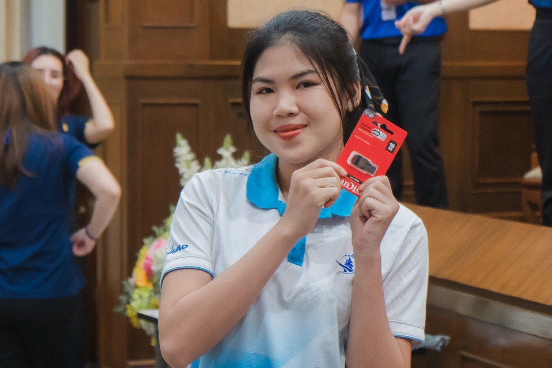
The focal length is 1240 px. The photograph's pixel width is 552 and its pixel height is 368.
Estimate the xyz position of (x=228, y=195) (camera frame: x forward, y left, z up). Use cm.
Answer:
(165, 6, -1)

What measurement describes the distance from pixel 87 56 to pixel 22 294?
4386 mm

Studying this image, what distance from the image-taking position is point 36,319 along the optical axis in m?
3.85

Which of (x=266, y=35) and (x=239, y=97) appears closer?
(x=266, y=35)

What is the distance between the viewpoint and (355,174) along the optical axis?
1539mm

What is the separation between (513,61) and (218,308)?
18.3 ft

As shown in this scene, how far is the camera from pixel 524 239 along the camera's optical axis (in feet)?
11.3

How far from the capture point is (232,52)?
6.32 m

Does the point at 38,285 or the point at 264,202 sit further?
the point at 38,285

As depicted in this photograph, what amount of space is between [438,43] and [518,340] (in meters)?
2.10

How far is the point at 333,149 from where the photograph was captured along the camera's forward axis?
164 cm

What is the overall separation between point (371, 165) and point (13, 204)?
2479mm

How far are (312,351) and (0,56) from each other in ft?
22.9

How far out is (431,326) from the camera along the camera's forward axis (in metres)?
3.67

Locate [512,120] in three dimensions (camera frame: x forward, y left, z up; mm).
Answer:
(6834, -1308, 350)

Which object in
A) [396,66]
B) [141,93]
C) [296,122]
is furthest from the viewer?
[141,93]

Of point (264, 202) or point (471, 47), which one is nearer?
point (264, 202)

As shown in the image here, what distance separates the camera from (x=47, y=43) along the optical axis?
27.3 ft

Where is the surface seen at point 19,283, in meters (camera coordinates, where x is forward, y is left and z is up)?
(3.84, 0.79, -0.31)

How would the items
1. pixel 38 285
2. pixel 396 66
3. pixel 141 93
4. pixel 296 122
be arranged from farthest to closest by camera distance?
pixel 141 93 > pixel 396 66 > pixel 38 285 > pixel 296 122

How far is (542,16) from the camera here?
414 cm

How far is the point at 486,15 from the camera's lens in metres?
6.87

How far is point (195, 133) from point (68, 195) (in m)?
2.20
